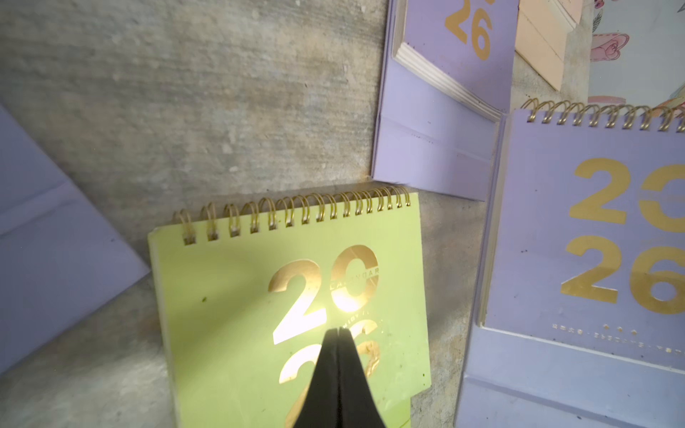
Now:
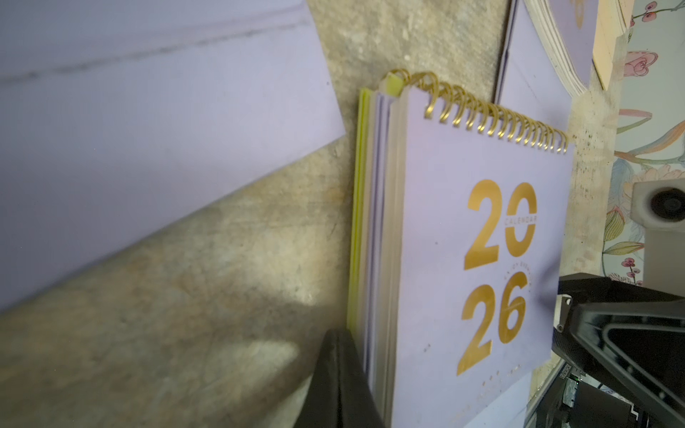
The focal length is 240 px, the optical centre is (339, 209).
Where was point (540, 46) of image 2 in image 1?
[435, 90]
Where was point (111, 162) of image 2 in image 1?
out of view
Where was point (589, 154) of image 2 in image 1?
hidden
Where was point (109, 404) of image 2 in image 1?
out of view
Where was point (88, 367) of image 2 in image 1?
out of view
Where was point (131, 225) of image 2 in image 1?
out of view
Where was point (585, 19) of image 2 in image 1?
[494, 46]
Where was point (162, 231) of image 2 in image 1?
out of view
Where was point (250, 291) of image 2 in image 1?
out of view
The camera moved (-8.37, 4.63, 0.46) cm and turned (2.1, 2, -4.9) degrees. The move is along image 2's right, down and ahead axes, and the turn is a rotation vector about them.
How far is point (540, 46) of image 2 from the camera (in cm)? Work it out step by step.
Same point in image 1: (435, 90)
Lens distortion: small, but non-square pixels can throw off triangulation
Depth by eye ~ 18.8 cm
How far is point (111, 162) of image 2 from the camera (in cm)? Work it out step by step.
Same point in image 1: out of view, so can't triangulate
Depth by eye ~ 5.4 cm
